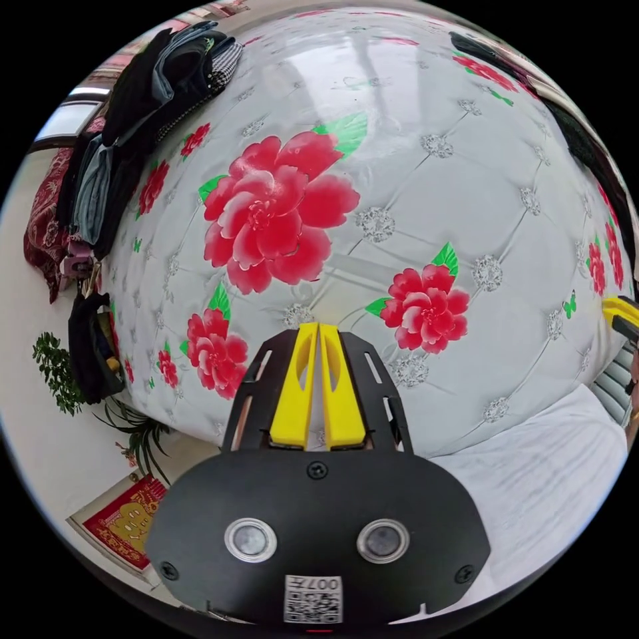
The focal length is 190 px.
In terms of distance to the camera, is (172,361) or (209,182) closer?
(209,182)

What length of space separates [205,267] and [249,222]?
9.5cm

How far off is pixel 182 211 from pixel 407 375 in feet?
1.365

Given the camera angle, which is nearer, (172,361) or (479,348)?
(479,348)

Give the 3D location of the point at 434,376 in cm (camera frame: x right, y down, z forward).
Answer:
(11.5, 5.3, 16.6)

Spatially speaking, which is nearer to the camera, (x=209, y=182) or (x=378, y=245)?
(x=378, y=245)

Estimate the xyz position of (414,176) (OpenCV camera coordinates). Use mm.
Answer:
(93, -149, 138)

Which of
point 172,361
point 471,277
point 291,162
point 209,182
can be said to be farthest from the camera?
point 172,361

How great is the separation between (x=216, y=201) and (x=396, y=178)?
23.6 centimetres

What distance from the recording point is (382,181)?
14.9 cm

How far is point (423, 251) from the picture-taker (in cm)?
15.3

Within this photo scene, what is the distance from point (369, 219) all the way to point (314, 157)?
0.103m

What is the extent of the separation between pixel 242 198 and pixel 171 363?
1.095ft

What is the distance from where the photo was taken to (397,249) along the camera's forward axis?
0.159 m

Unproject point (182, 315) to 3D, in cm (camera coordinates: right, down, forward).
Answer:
(-23.5, -1.6, 26.3)

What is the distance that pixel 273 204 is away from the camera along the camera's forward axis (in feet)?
0.608

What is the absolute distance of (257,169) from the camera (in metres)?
0.183

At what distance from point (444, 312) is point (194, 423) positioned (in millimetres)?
468

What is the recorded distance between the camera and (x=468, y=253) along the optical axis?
0.456ft

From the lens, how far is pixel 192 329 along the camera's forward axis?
26.0 cm

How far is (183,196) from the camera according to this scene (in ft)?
0.748

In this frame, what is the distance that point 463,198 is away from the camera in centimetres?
12.8

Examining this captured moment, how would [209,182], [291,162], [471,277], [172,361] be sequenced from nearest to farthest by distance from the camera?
[471,277] → [291,162] → [209,182] → [172,361]
